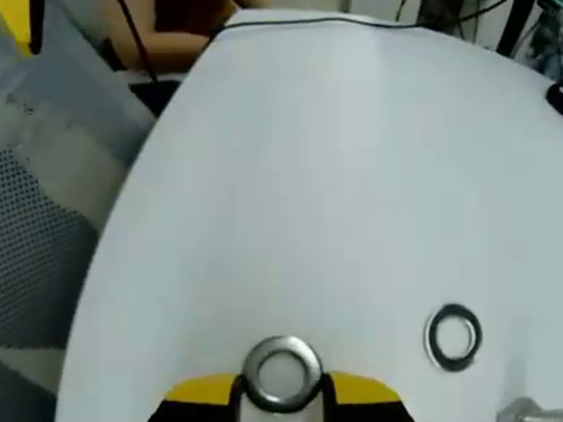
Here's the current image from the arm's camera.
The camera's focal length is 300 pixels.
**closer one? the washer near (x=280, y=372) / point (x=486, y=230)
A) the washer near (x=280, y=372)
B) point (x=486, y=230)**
A

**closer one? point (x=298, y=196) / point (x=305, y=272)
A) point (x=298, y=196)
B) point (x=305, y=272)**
B

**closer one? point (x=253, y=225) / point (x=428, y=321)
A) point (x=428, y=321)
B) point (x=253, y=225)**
A

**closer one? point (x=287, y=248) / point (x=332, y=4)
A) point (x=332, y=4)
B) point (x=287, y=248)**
B

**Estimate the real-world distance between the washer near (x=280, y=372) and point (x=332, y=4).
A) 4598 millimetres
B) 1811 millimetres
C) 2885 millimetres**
C

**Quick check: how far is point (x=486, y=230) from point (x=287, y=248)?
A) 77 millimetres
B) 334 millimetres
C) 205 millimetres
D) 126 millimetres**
D

